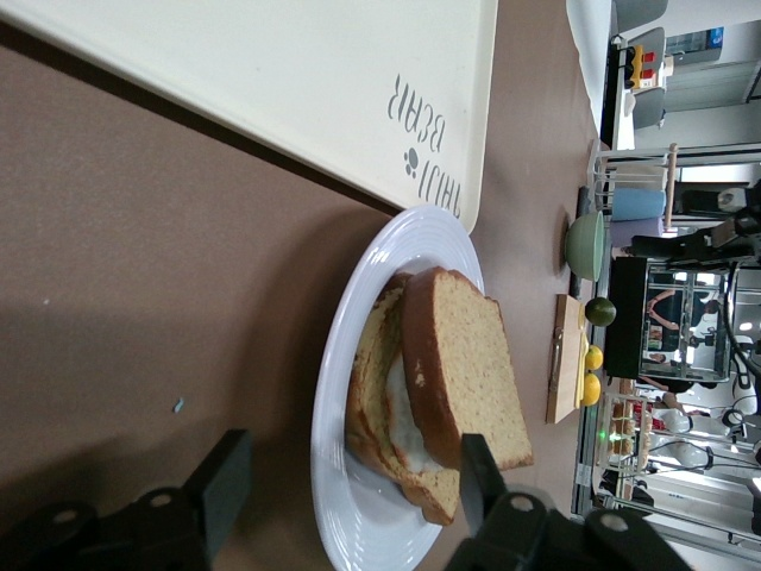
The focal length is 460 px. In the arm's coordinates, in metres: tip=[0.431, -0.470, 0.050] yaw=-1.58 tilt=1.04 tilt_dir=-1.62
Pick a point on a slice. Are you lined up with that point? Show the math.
Slice: pixel (458, 368)
Where the gripper would land if lowered straight down: (240, 431)
Offset right in the image ≈ 0.081 m
Offset up in the image ≈ 0.015 m
Image right, in the arm's axes = (cos(yaw), sin(yaw)) = (cos(-1.58), sin(-1.58)) = (-0.009, -1.000)
Image up, in the arm's axes = (-sin(yaw), cos(yaw)) = (1.000, -0.009)
Move = offset right × image right + offset up × image up = 0.081 × (-0.009, -1.000) + 0.015 × (1.000, -0.009) = (0.014, -0.081) m
Goal = tip + move = (0.431, -0.470) + (0.014, -0.081) = (0.445, -0.551) m
Distance to move = √(0.014² + (-0.081)²) = 0.082 m
Lined up (within 0.02 m)? 0.082 ≥ 0.02, so no
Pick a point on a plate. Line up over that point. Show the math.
Plate: pixel (371, 528)
Where the gripper would land if lowered straight down: (240, 431)
Offset right in the image ≈ 0.061 m
Offset up in the image ≈ -0.072 m
Image right, in the arm's axes = (cos(yaw), sin(yaw)) = (cos(-1.58), sin(-1.58)) = (-0.009, -1.000)
Image up, in the arm's axes = (-sin(yaw), cos(yaw)) = (1.000, -0.009)
Move = offset right × image right + offset up × image up = 0.061 × (-0.009, -1.000) + (-0.072) × (1.000, -0.009) = (-0.073, -0.060) m
Goal = tip + move = (0.431, -0.470) + (-0.073, -0.060) = (0.358, -0.530) m
Distance to move = √((-0.073)² + (-0.060)²) = 0.094 m
Already lined up (within 0.02 m)? 0.094 ≥ 0.02, so no
